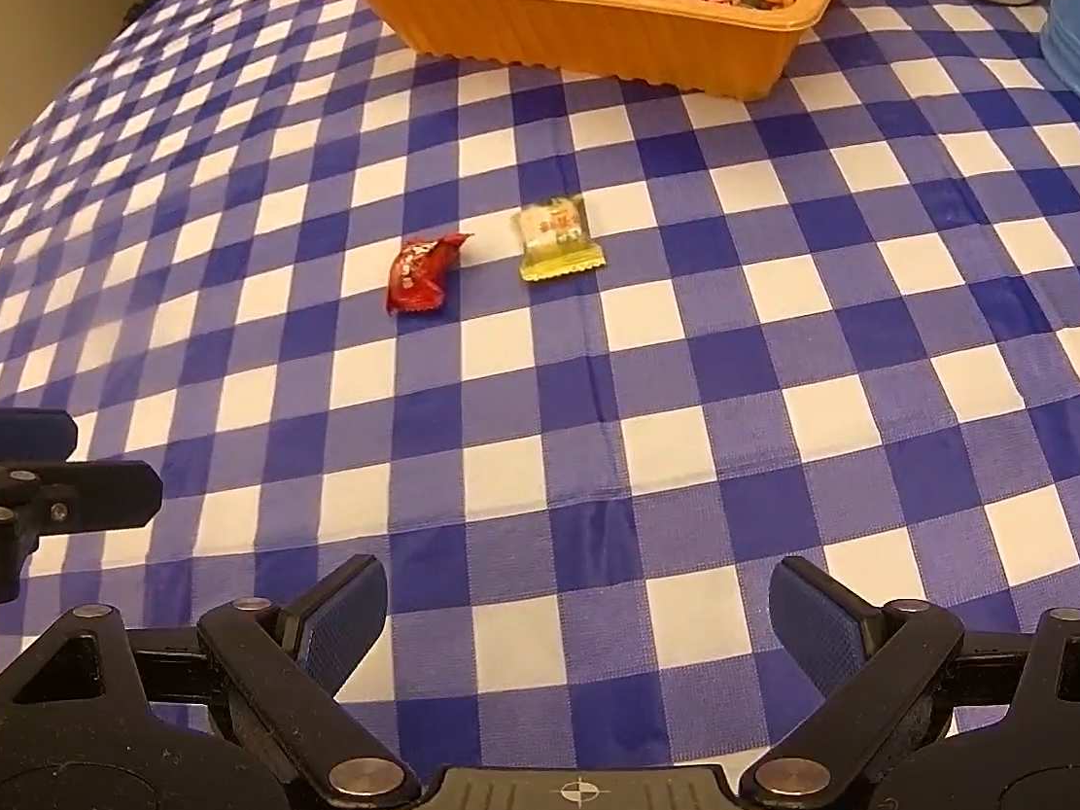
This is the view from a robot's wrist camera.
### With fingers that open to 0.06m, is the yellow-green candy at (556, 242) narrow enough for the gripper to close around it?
yes

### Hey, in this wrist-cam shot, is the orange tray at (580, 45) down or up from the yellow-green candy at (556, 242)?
up

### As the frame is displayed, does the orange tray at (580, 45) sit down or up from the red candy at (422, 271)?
up

